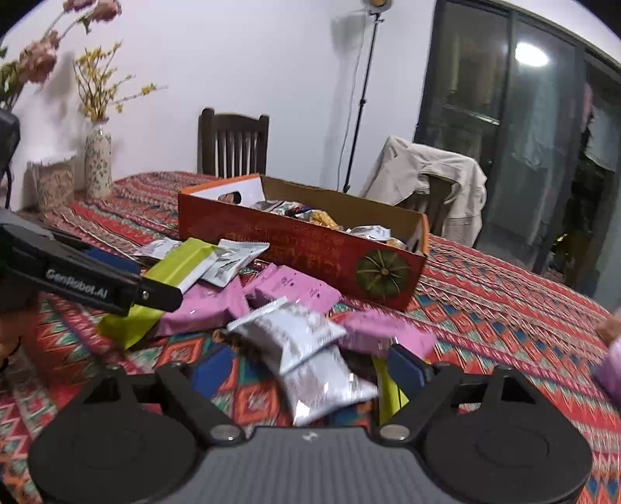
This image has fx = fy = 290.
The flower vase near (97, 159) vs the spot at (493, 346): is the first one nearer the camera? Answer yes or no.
No.
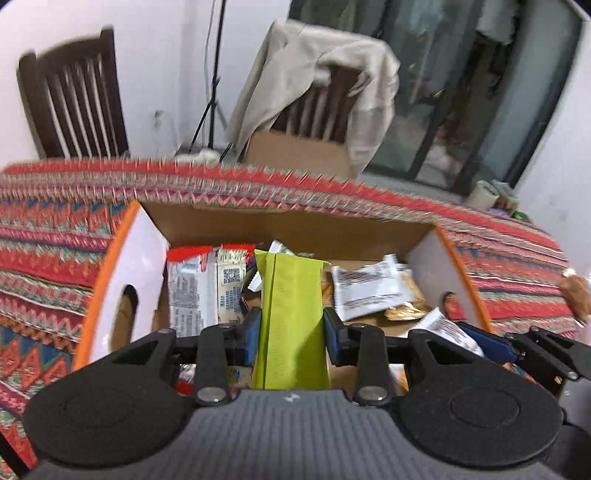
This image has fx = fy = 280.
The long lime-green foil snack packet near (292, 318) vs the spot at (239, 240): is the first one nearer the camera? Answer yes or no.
Yes.
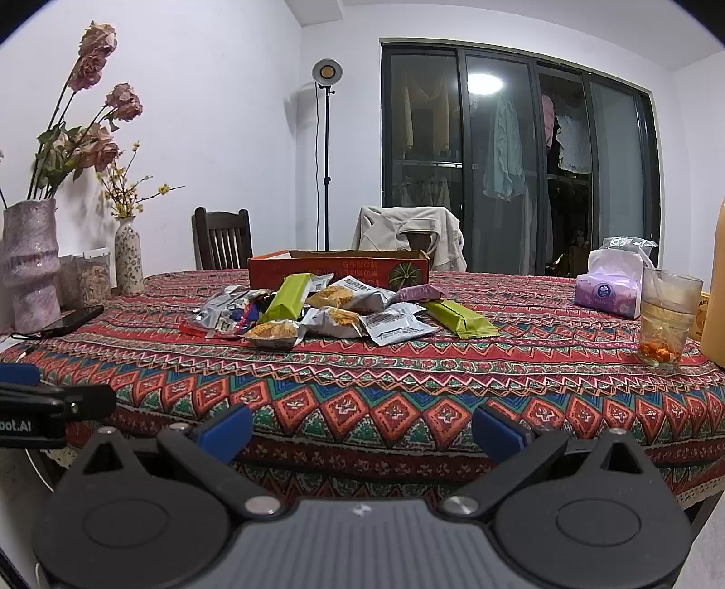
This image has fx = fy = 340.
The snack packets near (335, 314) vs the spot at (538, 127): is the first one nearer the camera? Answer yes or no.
Yes.
